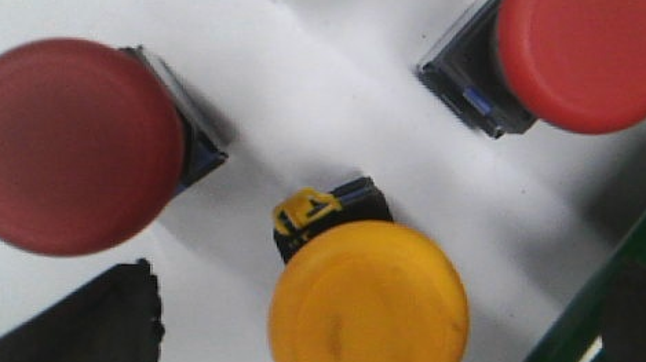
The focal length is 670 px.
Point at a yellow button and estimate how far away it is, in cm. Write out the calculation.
Location: (367, 318)
Endpoints: (272, 300), (467, 300)
Size in pixels = 467 − 272 = 195 px
Actual size ≈ 3.7 cm
Distance = focal length × actual size / size in pixels = 670 × 3.7 / 195 = 12.7 cm
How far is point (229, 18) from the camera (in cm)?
19.1
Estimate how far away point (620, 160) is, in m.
0.210
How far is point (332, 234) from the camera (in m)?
0.128
